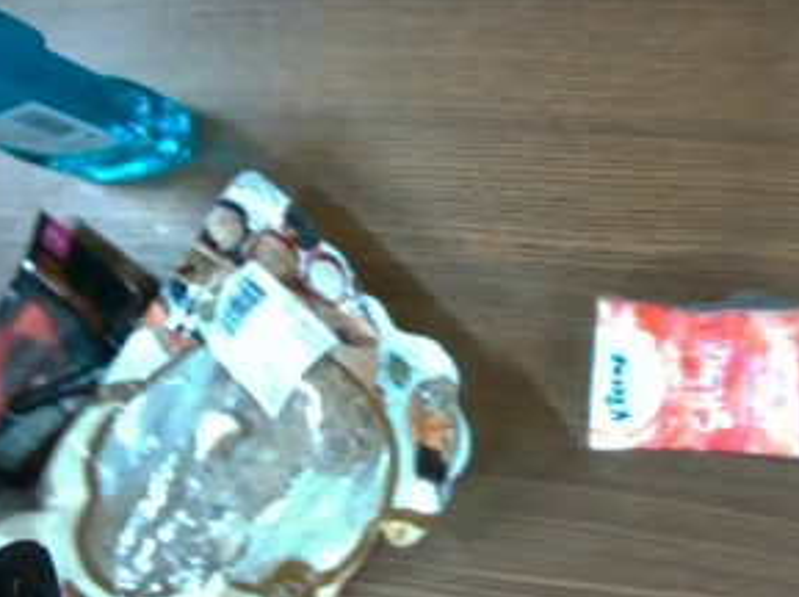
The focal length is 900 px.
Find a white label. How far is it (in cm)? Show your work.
Position in the image: (269, 341)
Edges: (229, 371), (298, 298)
Apparent span = √((298 − 229)² + (371 − 298)²) = 100 px
Real span ≈ 3.8 cm
Distance = focal length × real span ÷ apparent span = 900 × 3.8 ÷ 100 = 34.2 cm
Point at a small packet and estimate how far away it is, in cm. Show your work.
Position in the image: (700, 368)
Edges: (697, 449), (700, 308)
Apparent span = √((700 − 697)² + (449 − 308)²) = 141 px
Real span ≈ 4.8 cm
Distance = focal length × real span ÷ apparent span = 900 × 4.8 ÷ 141 = 30.6 cm
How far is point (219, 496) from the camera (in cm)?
33.2
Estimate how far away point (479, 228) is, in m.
0.355
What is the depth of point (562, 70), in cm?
35.7
